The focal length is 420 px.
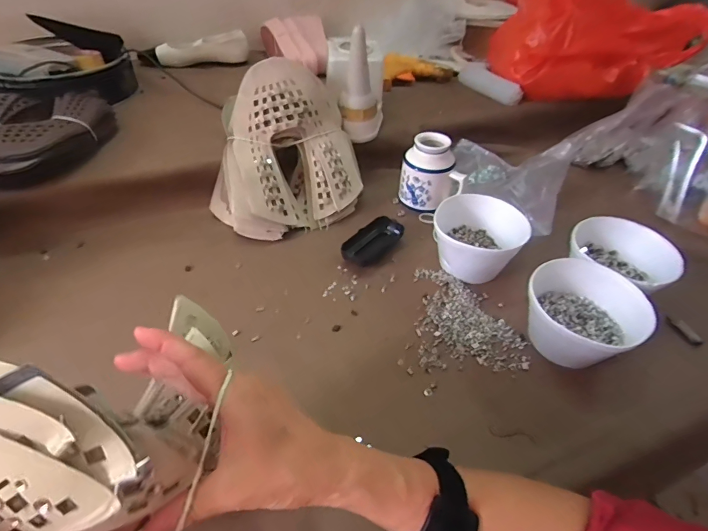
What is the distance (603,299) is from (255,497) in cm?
46.8

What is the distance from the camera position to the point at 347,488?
0.876ft

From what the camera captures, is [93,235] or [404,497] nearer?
[404,497]

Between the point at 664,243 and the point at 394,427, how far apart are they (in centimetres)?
42.7

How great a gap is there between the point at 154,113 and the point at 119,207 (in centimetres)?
23.3

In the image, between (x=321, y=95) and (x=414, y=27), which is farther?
(x=414, y=27)

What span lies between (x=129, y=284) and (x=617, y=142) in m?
0.937

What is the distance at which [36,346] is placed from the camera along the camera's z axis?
53.6 centimetres

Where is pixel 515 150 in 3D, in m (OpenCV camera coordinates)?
(0.355, -0.253, 0.916)

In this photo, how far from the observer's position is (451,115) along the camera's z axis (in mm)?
867

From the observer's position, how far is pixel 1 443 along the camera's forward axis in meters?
0.187

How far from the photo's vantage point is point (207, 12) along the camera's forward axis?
1.167 m

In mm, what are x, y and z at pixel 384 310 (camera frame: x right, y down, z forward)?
(41, 60, 558)

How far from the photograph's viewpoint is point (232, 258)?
24.39 inches

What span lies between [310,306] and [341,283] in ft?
0.197

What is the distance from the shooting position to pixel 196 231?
647 millimetres

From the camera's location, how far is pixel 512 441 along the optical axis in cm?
43.9

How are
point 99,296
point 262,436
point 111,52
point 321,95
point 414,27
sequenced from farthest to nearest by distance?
1. point 414,27
2. point 111,52
3. point 321,95
4. point 99,296
5. point 262,436

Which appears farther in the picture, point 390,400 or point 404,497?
point 390,400

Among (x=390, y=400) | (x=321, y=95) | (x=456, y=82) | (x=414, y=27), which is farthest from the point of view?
(x=414, y=27)

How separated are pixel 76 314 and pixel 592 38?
1029mm

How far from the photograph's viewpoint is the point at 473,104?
893 millimetres

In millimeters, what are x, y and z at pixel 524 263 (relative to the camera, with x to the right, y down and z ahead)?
(245, -3, 599)
